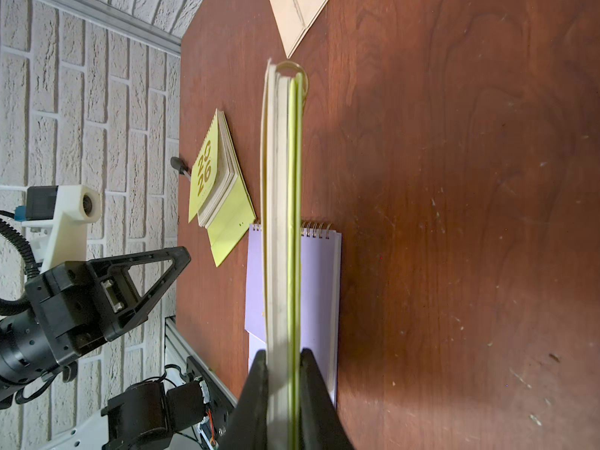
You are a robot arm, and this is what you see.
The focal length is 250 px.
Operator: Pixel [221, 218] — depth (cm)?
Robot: Around 42.1 centimetres.
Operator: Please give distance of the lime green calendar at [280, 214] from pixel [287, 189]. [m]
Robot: 0.007 metres
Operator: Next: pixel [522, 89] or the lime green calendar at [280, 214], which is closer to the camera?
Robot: The lime green calendar at [280, 214], by the look of it.
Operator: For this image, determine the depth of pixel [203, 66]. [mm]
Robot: 507 millimetres, roughly.
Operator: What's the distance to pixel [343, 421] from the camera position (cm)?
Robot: 23.2 centimetres, roughly.
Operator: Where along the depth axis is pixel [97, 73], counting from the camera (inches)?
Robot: It's 23.2 inches away.
